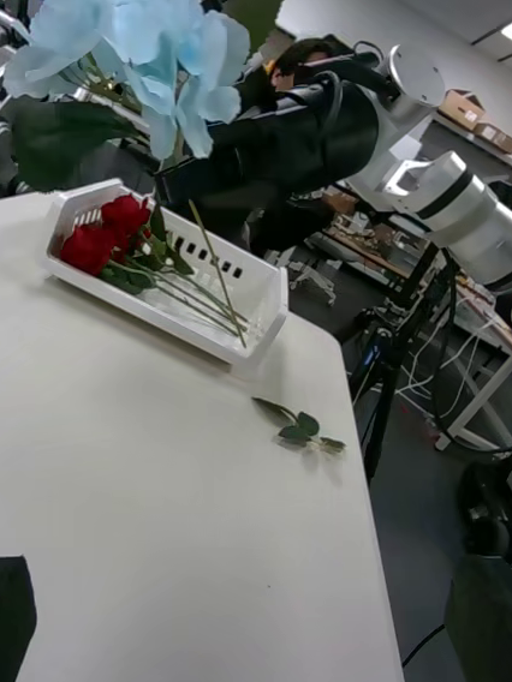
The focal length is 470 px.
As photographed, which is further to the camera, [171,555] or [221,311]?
[221,311]

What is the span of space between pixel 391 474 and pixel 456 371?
188.7cm

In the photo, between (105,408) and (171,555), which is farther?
(105,408)

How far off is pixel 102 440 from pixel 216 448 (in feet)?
0.450

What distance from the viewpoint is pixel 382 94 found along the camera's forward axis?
0.389 metres

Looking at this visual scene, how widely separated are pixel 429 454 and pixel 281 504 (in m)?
2.345

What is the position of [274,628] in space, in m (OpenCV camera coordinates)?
(0.015, 0.240, 0.392)

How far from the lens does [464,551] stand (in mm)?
2017

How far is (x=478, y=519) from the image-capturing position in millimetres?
2068

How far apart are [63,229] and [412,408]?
9.104ft

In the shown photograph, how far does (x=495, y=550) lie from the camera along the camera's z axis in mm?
1900

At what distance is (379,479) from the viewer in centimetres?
217.7

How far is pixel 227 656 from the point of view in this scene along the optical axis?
0.353 metres

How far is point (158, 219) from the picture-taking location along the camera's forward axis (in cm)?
77.3

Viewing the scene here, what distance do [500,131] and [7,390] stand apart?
619.0 centimetres

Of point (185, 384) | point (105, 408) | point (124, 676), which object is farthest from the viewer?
point (185, 384)

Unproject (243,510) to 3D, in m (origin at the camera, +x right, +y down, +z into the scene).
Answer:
(-0.013, 0.177, 0.490)

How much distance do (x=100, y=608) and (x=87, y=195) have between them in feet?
1.915

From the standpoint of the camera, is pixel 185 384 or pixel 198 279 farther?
pixel 198 279

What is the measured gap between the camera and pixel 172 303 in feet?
2.643

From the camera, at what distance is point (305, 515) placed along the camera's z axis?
53.1 centimetres

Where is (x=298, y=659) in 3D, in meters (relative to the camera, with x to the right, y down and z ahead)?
(0.034, 0.258, 0.379)

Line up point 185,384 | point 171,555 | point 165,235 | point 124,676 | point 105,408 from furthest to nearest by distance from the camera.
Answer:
point 165,235
point 185,384
point 105,408
point 171,555
point 124,676
